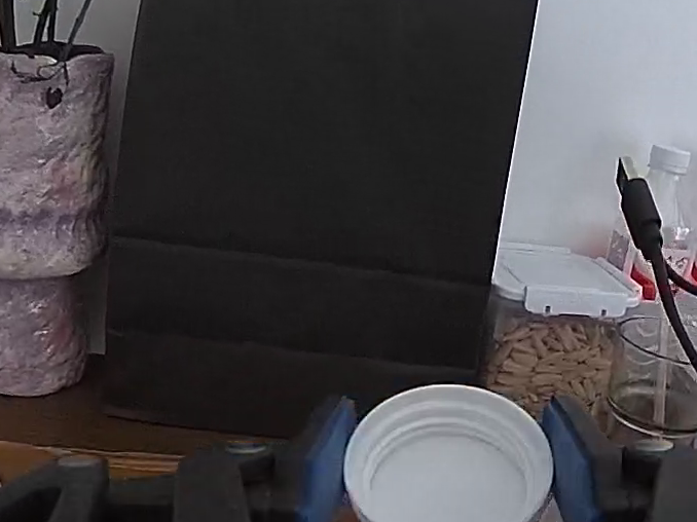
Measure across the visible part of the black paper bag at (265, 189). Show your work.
Actual size ≈ 25.3 cm
Opposite edges: (115, 168), (500, 224)
Apparent size = √((500 − 115)² + (224 − 168)²) = 389 px
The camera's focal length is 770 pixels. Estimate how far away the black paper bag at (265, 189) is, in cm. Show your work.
Depth = focal length × actual size / apparent size = 770 × 25.3 / 389 = 50.1 cm
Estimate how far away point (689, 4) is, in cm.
61.7
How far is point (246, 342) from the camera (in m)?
0.499
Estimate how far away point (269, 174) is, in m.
0.480
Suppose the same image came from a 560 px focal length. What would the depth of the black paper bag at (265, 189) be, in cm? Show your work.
Depth = focal length × actual size / apparent size = 560 × 25.3 / 389 = 36.4 cm
